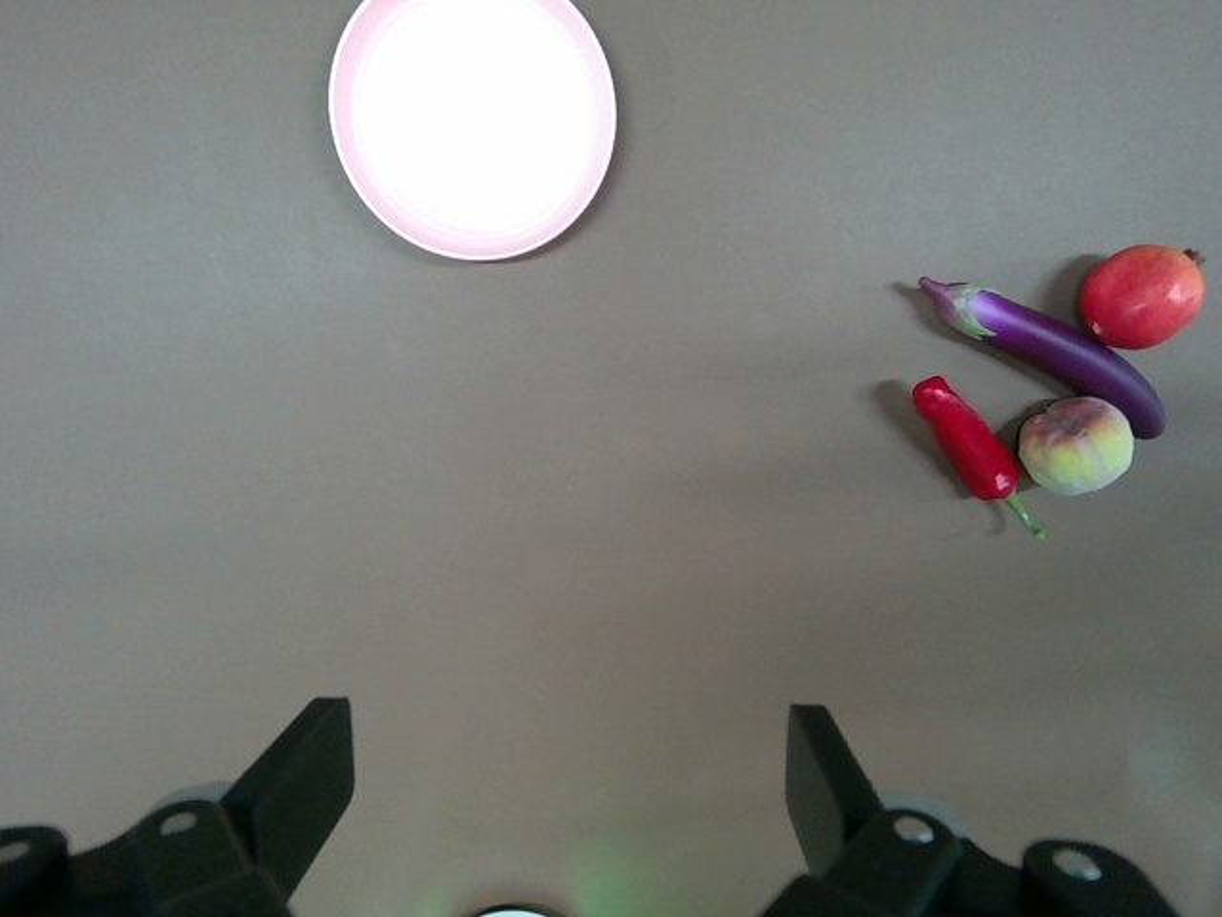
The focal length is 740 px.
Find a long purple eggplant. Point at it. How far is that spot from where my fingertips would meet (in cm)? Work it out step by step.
Where the fingertips would meet: pixel (570, 746), depth ≈ 16.4 cm
Long purple eggplant: pixel (974, 310), depth ≈ 56.7 cm
Forward = object depth − fingertip depth = 56.7 − 16.4 = 40.3 cm
Right of the fingertips ≈ 28.6 cm
Down from the fingertips ≈ -18.3 cm
Total distance = √(forward² + right² + down²) = √(40.3² + 28.6² + (-18.3)²) = 52.7 cm
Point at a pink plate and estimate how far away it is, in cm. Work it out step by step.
Position in the image: (472, 106)
Edges: (333, 129), (613, 129)
Span in pixels = 613 − 333 = 280 px
Physical span ≈ 19.4 cm
Distance = focal length × physical span ÷ span in pixels = 740 × 19.4 ÷ 280 = 51.3 cm
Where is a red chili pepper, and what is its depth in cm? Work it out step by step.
Position in the image: (982, 459)
Edges: (959, 474), (1003, 444)
Span in pixels = √((1003 − 959)² + (474 − 444)²) = 53 px
Physical span ≈ 4.1 cm
Distance = focal length × physical span ÷ span in pixels = 740 × 4.1 ÷ 53 = 57.2 cm
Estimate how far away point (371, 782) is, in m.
0.654
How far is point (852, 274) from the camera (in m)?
0.589
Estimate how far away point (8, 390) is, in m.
0.552
